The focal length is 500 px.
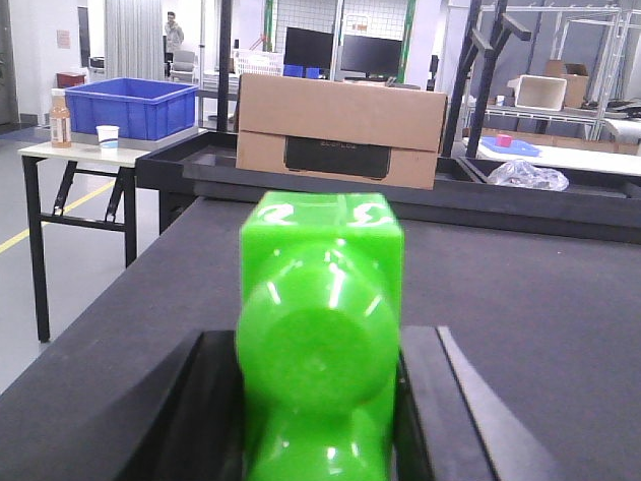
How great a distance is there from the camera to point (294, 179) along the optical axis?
1094 millimetres

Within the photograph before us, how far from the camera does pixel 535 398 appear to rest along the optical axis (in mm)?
587

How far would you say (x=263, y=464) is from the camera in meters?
0.09

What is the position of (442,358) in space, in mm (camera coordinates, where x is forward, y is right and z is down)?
(100, 24, 23)

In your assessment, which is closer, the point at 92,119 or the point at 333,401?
the point at 333,401

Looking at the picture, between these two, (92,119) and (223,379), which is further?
(92,119)

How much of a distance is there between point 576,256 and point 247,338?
1.06m

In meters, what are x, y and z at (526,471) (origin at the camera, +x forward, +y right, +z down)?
(0.072, 0.028, 0.032)

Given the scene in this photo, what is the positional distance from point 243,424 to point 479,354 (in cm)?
61.0

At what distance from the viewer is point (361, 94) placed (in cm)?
106.3

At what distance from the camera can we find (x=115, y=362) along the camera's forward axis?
0.57 meters

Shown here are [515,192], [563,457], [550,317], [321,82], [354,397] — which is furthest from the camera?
[515,192]

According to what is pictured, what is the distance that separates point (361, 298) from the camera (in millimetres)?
88

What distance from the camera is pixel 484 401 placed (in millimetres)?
88

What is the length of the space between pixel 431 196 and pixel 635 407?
603 millimetres

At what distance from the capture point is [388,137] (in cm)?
109.0

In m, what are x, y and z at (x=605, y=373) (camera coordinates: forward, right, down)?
(0.645, 0.356, 0.166)

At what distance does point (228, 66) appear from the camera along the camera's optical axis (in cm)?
201.3

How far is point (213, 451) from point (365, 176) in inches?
41.47

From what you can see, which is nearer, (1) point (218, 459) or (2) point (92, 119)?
(1) point (218, 459)

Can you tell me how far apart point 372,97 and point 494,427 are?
1.04m

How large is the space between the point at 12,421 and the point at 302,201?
1.627 feet

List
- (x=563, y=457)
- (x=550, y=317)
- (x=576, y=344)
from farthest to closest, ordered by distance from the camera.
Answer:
(x=550, y=317)
(x=576, y=344)
(x=563, y=457)
